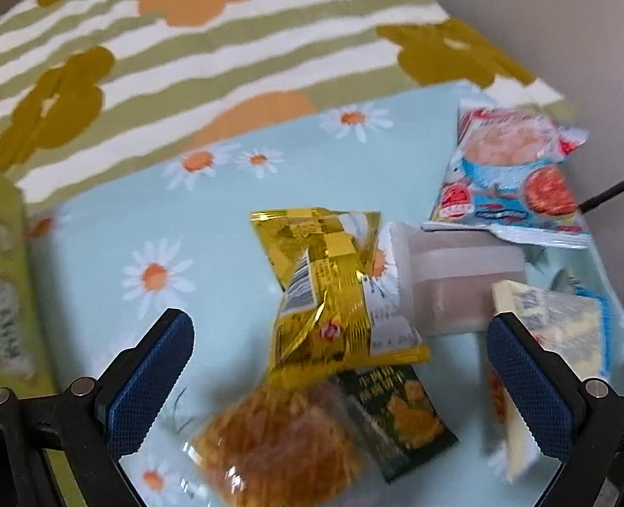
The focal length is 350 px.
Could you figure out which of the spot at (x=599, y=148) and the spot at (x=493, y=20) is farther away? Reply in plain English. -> The spot at (x=493, y=20), by depth.
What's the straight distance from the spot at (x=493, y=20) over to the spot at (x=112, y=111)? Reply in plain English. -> Somewhere around 86.8 cm.
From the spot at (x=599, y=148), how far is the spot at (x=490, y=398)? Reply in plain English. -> ~63.1 cm
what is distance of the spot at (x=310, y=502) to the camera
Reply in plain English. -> The camera is 16.6 cm from the spot at (x=310, y=502).
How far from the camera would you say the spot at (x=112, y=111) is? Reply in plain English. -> Estimated at 47.9 cm.
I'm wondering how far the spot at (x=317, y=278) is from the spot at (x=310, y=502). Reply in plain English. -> 13.4 cm or so.
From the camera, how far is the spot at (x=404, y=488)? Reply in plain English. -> I'd estimate 18.9 cm.
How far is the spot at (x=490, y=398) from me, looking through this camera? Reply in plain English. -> Somewhere near 21.1 cm.
